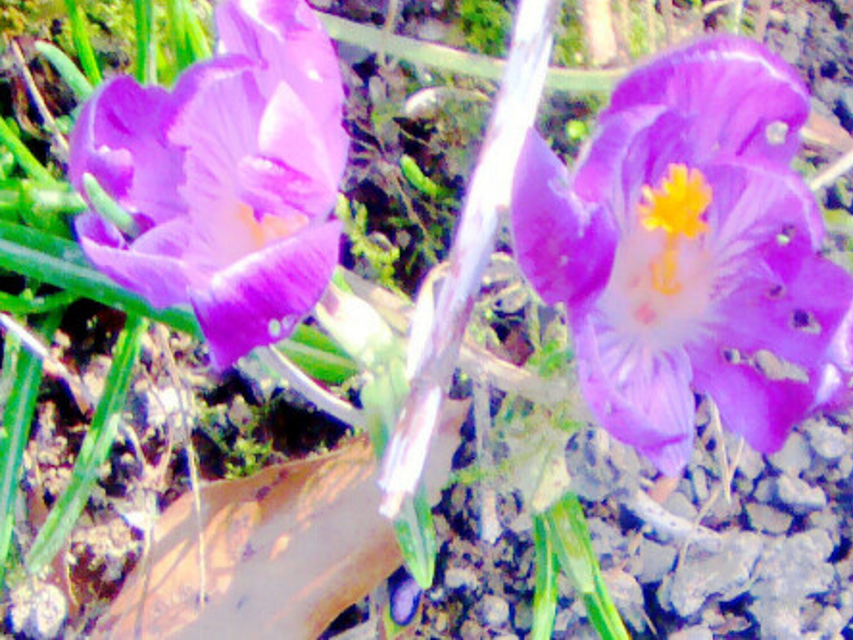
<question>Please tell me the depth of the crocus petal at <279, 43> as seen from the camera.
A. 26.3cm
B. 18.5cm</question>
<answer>B.</answer>
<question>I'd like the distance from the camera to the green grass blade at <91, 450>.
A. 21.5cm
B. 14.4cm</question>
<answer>A.</answer>
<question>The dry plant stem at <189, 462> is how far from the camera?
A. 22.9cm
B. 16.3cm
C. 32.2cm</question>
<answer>A.</answer>
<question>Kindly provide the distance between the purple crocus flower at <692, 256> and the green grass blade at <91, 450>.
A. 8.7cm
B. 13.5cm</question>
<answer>A.</answer>
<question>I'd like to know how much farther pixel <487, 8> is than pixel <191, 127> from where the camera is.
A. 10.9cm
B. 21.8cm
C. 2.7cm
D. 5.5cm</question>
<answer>D.</answer>
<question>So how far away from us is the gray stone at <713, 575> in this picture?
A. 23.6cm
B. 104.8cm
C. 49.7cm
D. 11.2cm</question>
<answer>A.</answer>
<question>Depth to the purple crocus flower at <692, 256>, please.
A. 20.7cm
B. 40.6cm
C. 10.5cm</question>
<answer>A.</answer>
